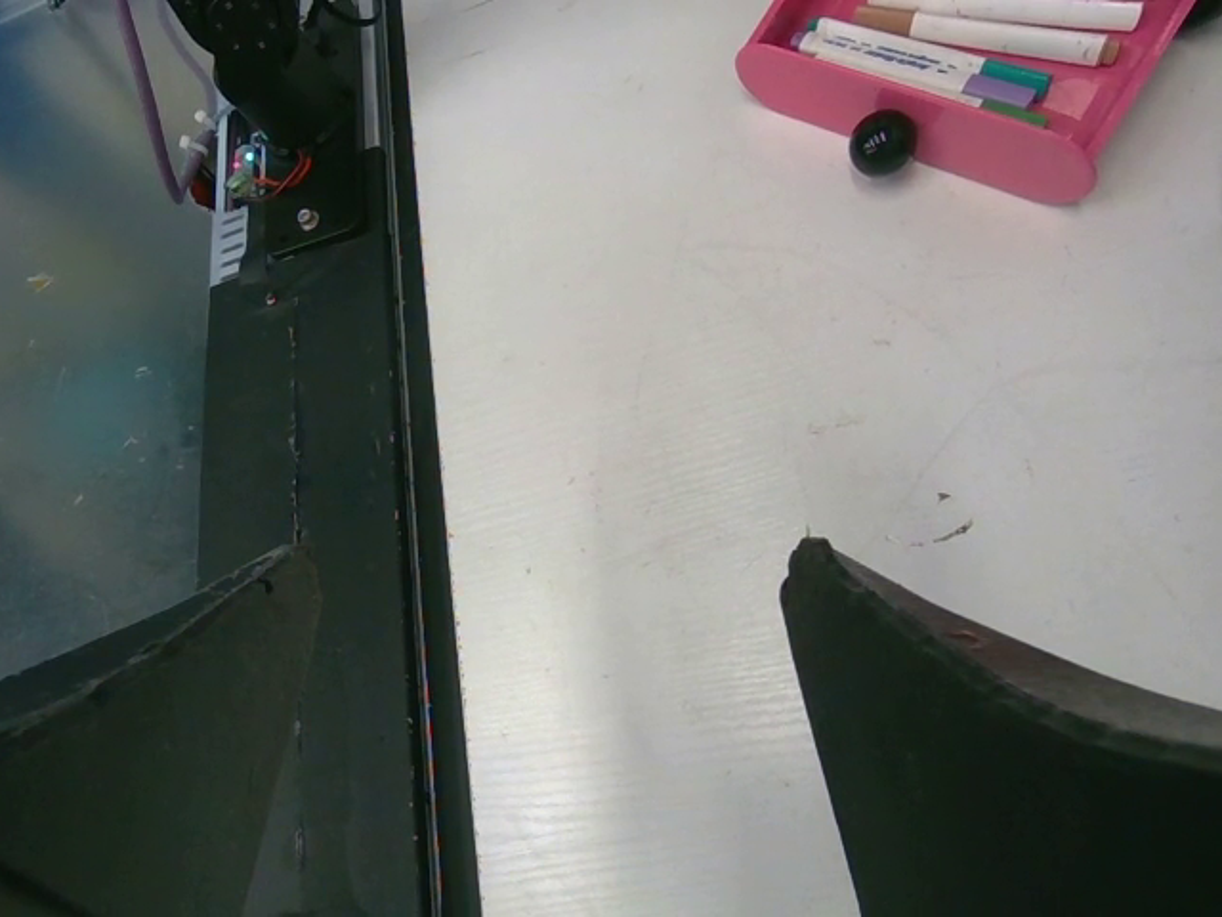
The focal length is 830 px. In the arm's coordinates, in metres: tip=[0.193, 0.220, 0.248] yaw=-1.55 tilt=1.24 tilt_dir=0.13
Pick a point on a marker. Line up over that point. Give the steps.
Marker: pixel (969, 62)
Going straight down, the gripper lands at: (723, 679)
Gap right in the image ≈ 0.140 m
Gap up in the image ≈ 0.280 m
Image right, in the arm's axes = (cos(yaw), sin(yaw)) = (cos(-1.55), sin(-1.55)) = (0.021, -1.000)
Image up, in the arm's axes = (-sin(yaw), cos(yaw)) = (1.000, 0.021)
Move = gap right × image right + gap up × image up = 0.140 × (0.021, -1.000) + 0.280 × (1.000, 0.021) = (0.283, -0.134) m
Target = tip + move = (0.193, 0.220) + (0.283, -0.134) = (0.476, 0.086) m
Distance to move = √(0.283² + (-0.134)²) = 0.313 m
Lined up before moving (within 0.02 m)? 0.313 ≥ 0.02, so no
